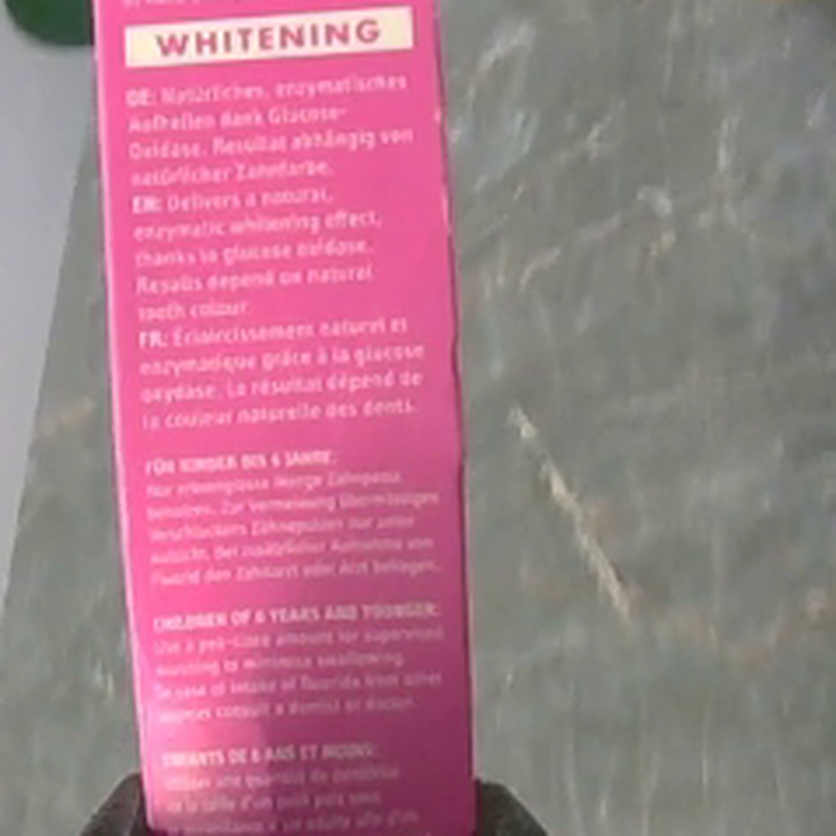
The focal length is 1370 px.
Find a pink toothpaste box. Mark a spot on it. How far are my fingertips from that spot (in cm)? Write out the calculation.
Where the fingertips would meet: pixel (325, 813), depth ≈ 14.9 cm
Pink toothpaste box: pixel (274, 180), depth ≈ 12.4 cm
Ahead = object depth - fingertip depth = 12.4 - 14.9 = -2.5 cm
Right of the fingertips ≈ -0.4 cm
Down from the fingertips ≈ -6.1 cm
Straight-line distance = √(ahead² + right² + down²) = √((-2.5)² + (-0.4)² + (-6.1)²) = 6.6 cm
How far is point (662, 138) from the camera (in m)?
0.283
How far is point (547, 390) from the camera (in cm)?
30.6
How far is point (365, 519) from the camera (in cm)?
12.4
